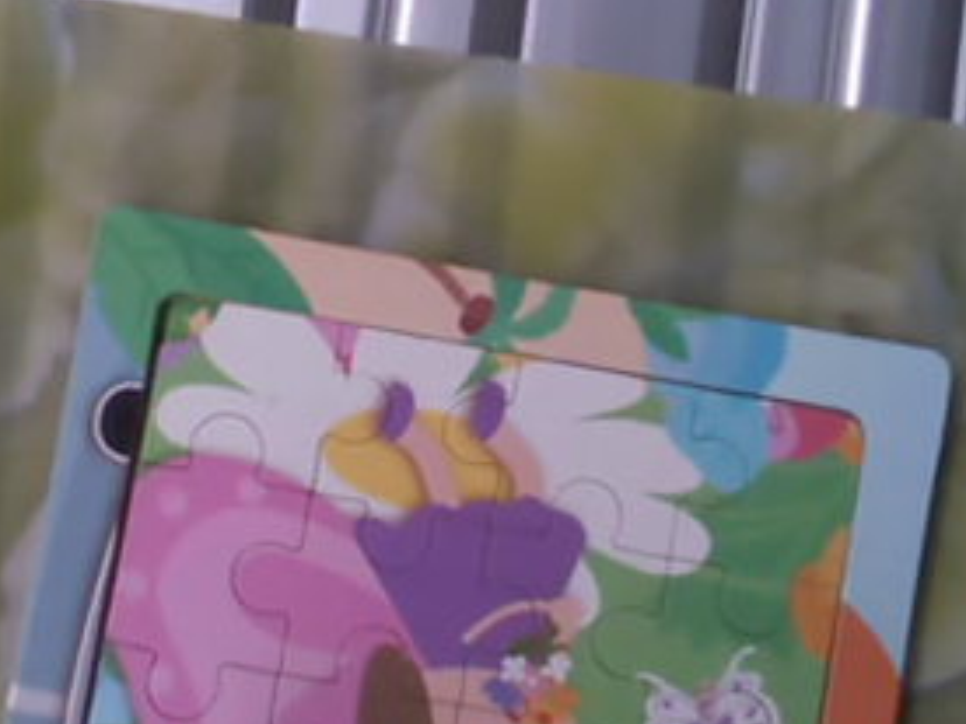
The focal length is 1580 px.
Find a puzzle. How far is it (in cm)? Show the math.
Location: (491, 557)
Edges: (41, 588), (892, 722)
Apparent size = √((892 - 41)² + (722 - 588)²) = 861 px
Actual size ≈ 14.7 cm
Distance from the camera = focal length × actual size / apparent size = 1580 × 14.7 / 861 = 27.0 cm
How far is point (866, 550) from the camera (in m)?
0.272
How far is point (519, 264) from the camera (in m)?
0.277
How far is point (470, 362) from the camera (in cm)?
27.0
